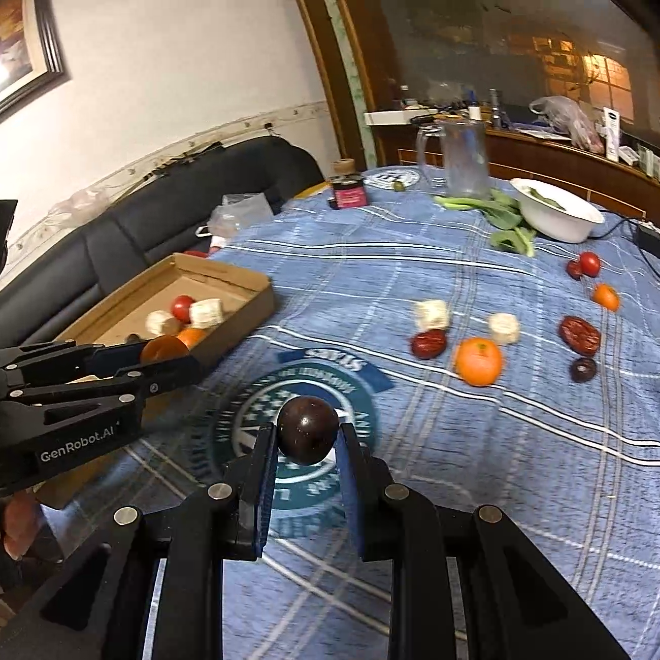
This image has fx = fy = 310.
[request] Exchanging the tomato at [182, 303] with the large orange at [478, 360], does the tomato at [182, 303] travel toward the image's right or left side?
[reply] right
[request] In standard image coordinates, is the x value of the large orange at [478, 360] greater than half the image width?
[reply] yes
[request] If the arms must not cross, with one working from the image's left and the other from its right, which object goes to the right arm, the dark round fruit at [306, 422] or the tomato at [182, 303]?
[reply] the dark round fruit
